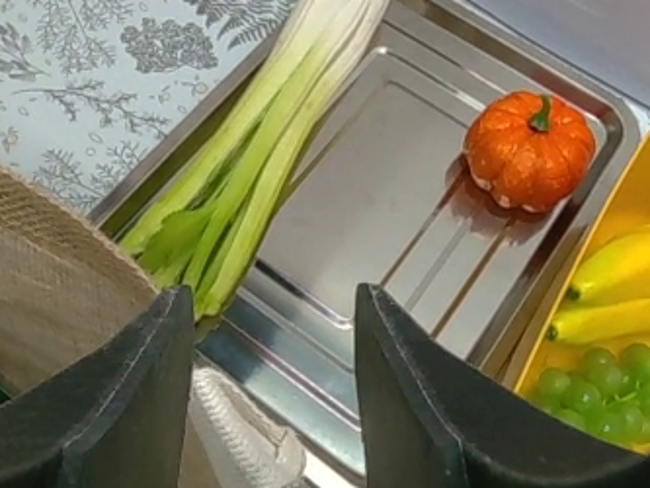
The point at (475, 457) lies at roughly 7.1 cm from the camera.
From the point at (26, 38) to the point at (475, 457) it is 55.5 cm.
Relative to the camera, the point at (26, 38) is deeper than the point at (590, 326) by 11.1 cm.
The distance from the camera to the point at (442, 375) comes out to 10.0 cm.
